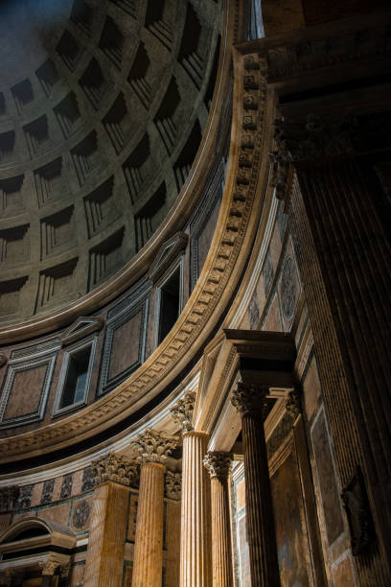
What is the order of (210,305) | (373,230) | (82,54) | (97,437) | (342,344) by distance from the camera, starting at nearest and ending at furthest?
(342,344) < (373,230) < (210,305) < (97,437) < (82,54)

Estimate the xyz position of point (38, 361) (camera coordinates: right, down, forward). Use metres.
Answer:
(-5.73, 2.47, 16.69)

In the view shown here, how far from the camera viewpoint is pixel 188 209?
13.6 m

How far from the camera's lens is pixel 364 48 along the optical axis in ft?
18.8

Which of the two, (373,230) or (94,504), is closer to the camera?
(373,230)

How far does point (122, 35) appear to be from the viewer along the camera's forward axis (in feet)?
59.3

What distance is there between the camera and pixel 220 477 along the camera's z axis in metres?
6.96

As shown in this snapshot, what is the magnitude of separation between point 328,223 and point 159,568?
8.43m

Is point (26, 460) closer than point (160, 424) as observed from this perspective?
No

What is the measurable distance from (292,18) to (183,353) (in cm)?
717

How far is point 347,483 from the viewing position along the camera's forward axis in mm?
3344

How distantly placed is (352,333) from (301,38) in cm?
403

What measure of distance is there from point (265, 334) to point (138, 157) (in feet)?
45.3

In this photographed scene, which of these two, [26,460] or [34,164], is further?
[34,164]

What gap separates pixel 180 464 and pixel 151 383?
2.18 m

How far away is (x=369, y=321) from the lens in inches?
146

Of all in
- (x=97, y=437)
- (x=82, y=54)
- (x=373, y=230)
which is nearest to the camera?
(x=373, y=230)

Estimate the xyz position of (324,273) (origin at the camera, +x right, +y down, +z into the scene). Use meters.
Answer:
(1.18, -0.18, 4.19)

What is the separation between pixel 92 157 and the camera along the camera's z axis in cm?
2011

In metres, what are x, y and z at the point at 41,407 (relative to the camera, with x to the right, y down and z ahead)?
(-5.13, 3.79, 15.22)

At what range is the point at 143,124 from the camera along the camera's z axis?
1781cm

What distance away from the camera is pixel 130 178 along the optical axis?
18.3 m

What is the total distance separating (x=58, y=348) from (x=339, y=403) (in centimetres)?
1446
